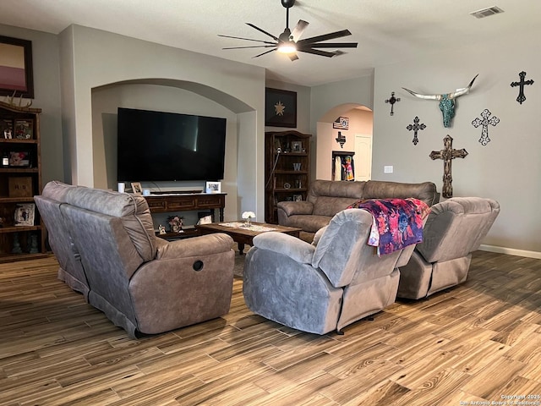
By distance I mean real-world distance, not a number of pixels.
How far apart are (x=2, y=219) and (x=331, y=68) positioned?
548 centimetres

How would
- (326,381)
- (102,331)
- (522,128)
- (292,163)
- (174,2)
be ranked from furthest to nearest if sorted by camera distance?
1. (292,163)
2. (522,128)
3. (174,2)
4. (102,331)
5. (326,381)

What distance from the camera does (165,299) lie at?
113 inches

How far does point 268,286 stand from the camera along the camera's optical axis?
312 centimetres

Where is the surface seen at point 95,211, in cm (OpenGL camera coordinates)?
(-114, -6, -278)

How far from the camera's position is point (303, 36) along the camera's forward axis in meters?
5.64

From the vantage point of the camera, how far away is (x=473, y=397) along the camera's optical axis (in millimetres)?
2188

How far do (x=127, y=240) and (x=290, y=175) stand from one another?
6138 mm

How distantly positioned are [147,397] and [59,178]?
447 cm

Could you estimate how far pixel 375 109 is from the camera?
7484mm

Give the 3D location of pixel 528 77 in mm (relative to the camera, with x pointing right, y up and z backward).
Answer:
(3404, 1655, -5629)

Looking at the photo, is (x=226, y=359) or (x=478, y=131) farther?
(x=478, y=131)

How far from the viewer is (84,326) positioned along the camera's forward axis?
3.14m

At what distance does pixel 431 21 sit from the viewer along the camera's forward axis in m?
5.11

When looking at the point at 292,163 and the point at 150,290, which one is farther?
the point at 292,163

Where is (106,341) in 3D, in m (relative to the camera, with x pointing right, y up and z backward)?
(-1.10, -0.93, -2.87)

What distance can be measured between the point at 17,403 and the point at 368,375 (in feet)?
6.02

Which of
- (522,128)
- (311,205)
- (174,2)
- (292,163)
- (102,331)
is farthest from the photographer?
(292,163)

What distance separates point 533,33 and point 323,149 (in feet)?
15.0

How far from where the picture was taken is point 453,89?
20.9ft

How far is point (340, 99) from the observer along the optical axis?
8484 mm

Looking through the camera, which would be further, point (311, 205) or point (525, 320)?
point (311, 205)

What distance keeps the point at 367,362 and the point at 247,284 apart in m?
1.10
